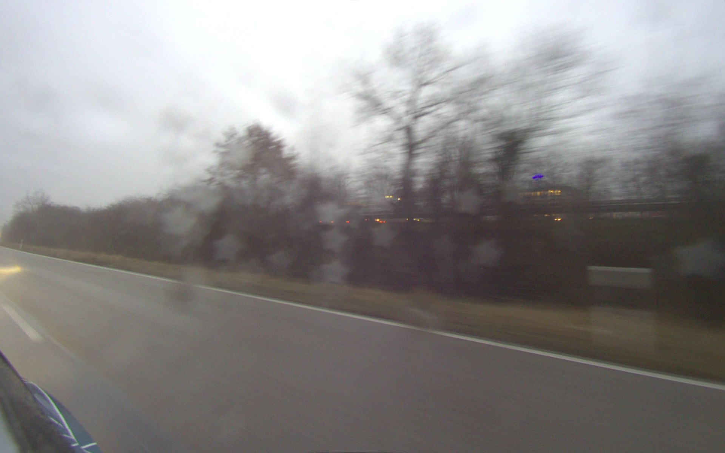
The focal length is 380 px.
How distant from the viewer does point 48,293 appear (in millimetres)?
9458

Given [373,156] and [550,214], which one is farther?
[373,156]

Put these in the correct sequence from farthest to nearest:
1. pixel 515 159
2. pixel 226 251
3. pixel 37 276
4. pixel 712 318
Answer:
pixel 226 251, pixel 37 276, pixel 515 159, pixel 712 318

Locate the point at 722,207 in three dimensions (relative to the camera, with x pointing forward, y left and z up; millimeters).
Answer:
(8301, -8059, 371)

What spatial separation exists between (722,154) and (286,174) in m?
14.4

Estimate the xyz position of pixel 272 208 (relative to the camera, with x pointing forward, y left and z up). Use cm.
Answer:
(1713, 384, 74)

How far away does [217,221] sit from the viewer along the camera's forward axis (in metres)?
19.8

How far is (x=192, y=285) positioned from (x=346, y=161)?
35.9ft

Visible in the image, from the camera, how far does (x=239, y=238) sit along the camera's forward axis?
17517mm

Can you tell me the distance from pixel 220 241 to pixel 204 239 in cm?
149

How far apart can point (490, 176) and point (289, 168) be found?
9066 mm

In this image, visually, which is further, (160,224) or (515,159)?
(160,224)

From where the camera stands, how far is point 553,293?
8364 millimetres

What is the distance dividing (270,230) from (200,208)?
6572 mm

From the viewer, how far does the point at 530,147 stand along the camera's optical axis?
34.3ft

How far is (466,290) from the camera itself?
32.0ft

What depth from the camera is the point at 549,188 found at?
8924mm

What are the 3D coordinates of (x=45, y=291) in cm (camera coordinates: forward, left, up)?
(994, 821, -170)

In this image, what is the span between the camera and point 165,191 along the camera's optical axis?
108ft

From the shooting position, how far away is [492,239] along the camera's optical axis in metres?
9.27

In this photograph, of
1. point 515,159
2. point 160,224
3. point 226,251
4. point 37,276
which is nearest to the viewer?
point 515,159

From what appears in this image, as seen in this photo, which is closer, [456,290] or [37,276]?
[456,290]

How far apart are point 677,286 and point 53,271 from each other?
19.8 metres
